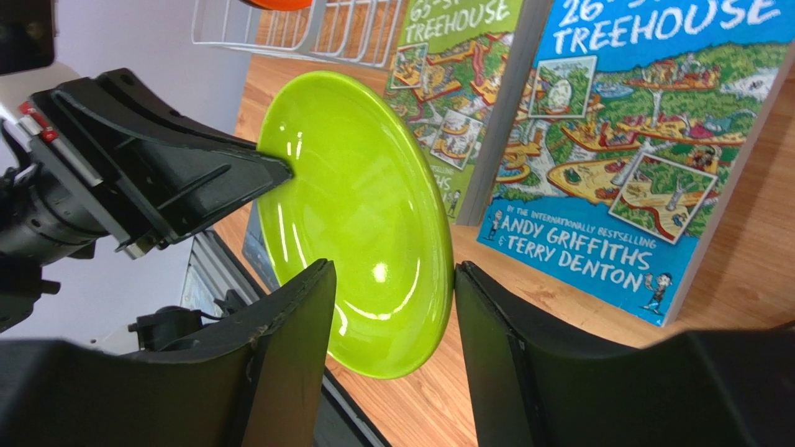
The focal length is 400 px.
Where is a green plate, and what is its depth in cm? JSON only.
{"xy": [354, 213], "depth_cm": 21.2}
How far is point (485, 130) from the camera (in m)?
0.29
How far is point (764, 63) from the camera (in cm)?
18.6
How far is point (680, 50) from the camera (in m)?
0.21
